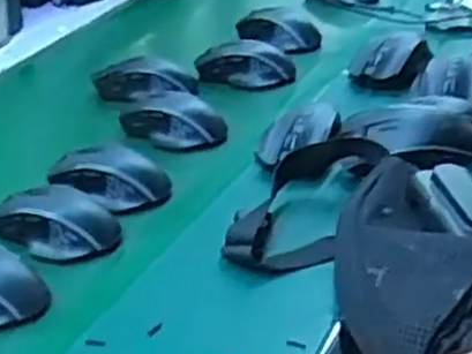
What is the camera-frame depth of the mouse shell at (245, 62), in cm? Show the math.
Opposite edges: (195, 65), (296, 66)
Physical size across the view ≈ 11.3 cm
Size in the image = √((296 - 195)² + (66 - 65)²) = 101 px
Focal length ≈ 850 px
Depth = focal length · physical size / size in the image = 850 · 11.3 / 101 = 95.1 cm
